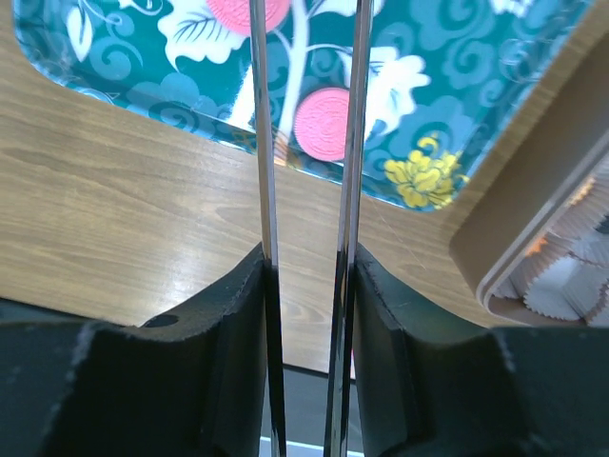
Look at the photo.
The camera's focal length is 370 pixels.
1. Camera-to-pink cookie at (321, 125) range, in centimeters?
22.1
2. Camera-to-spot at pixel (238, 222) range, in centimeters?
26.7
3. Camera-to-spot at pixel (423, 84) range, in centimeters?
21.6
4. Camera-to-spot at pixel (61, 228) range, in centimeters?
26.1
